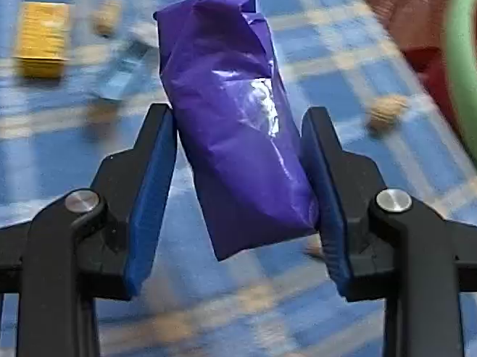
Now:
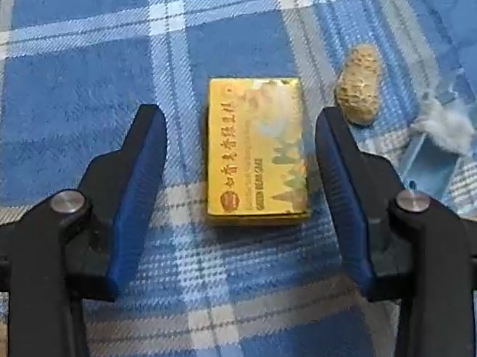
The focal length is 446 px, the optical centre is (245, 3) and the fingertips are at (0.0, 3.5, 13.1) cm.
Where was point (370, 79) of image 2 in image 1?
[113, 12]
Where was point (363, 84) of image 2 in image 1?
[109, 14]
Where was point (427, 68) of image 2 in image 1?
[148, 10]
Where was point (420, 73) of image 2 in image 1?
[144, 12]
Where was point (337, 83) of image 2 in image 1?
[95, 15]
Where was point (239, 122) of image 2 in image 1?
[33, 20]
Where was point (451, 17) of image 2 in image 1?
out of view
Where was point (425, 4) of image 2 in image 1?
out of view
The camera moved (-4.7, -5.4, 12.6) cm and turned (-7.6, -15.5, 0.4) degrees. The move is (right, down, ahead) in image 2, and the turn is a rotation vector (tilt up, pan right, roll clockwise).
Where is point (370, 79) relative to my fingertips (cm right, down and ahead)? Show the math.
Match in image 1: (113, 12)
Lens distortion: too large to triangulate
Estimated depth ≈ 13.8 cm
Right of the camera = (x - centre x) × depth / focal length = (370 - 245) × 13.8 / 446 = 3.9 cm
Down from the camera = (y - centre y) × depth / focal length = (79 - 3) × 13.8 / 446 = 2.4 cm
From the fingertips = (right, down, depth) - fingertips = (3.9, 2.4, 13.8) - (0.0, 3.5, 13.1) = (3.9, -1.1, 0.7) cm
Is that point where the fingertips would close? maybe
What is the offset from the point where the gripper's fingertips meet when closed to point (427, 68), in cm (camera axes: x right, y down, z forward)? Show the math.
Match in image 1: (148, 10)
Lens distortion: too large to triangulate
Estimated depth ≈ 14.8 cm
Right of the camera ≈ 6.5 cm
Down from the camera ≈ 2.3 cm
From the fingertips = (right, down, depth) - fingertips = (6.5, 2.3, 14.8) - (0.0, 3.5, 13.1) = (6.5, -1.2, 1.7) cm
Is that point where the fingertips would close? no
